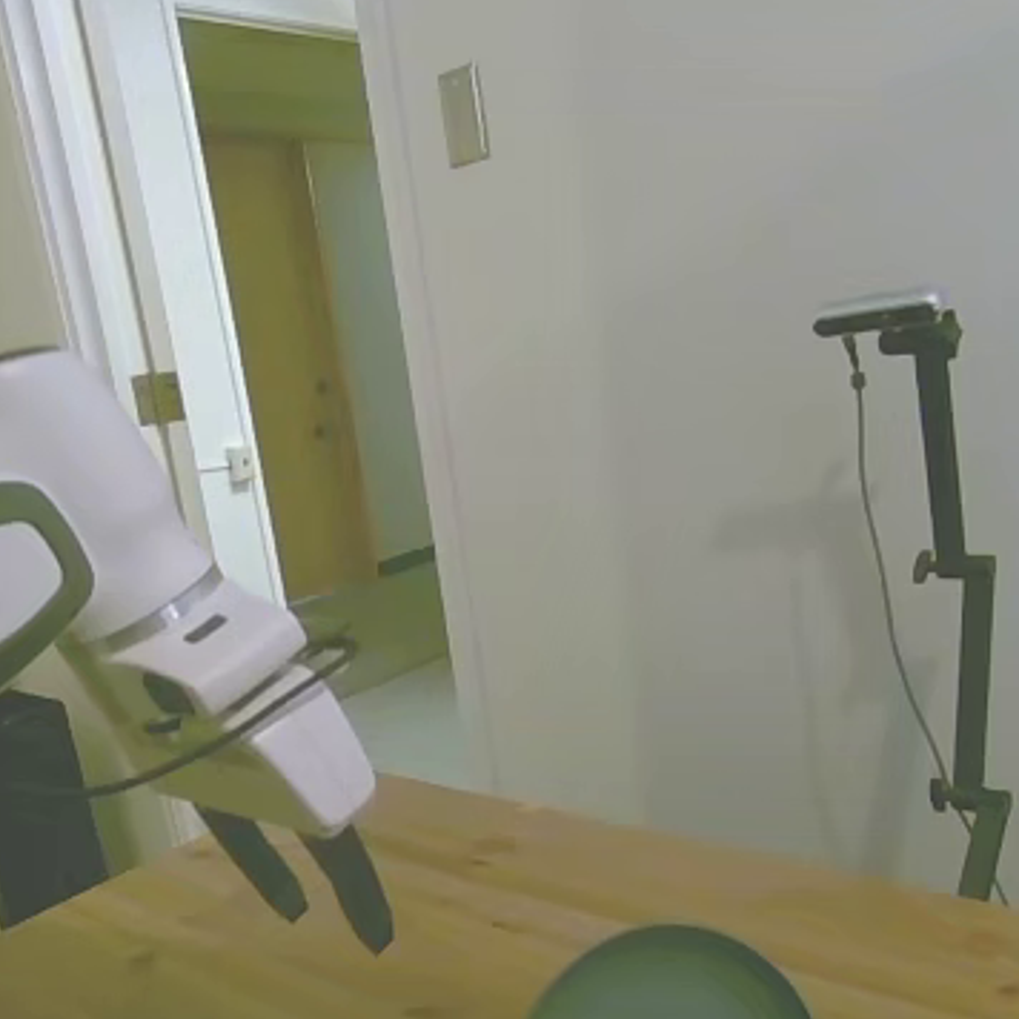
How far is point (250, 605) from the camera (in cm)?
57.0
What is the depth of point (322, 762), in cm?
54.2
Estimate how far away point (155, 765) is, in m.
0.653
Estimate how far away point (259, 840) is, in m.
0.678
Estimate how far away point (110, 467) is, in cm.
52.3
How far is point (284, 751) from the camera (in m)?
0.530
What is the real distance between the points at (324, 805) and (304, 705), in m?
0.049
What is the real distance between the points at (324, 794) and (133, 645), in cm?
11.7
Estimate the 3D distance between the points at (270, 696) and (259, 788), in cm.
6.1
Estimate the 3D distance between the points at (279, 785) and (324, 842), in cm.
5.2
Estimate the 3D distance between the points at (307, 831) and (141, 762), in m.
0.143
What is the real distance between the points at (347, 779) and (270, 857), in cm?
16.2
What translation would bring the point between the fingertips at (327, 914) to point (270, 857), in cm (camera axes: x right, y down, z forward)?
-3.8, -3.0, 1.8
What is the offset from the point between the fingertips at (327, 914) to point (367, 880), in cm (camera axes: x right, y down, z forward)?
3.0, -3.0, -4.6
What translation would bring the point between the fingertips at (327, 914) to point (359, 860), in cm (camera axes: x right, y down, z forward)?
2.6, -4.3, -5.4
